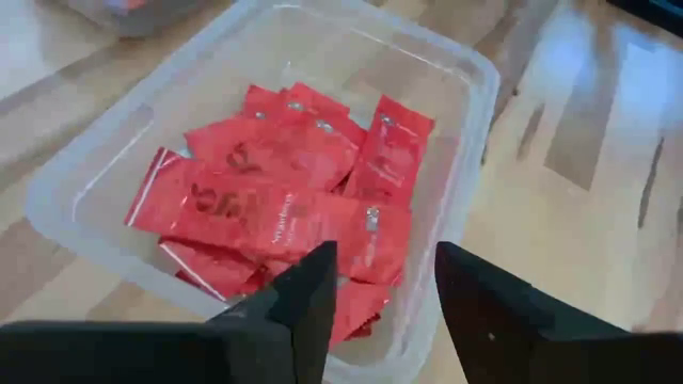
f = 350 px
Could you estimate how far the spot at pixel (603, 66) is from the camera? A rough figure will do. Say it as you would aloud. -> four hundred twelve millimetres
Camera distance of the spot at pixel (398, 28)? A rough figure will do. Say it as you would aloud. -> two hundred fifty-six millimetres
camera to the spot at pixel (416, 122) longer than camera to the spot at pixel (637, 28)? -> no
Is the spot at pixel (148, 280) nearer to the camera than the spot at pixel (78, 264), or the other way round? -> the spot at pixel (148, 280)
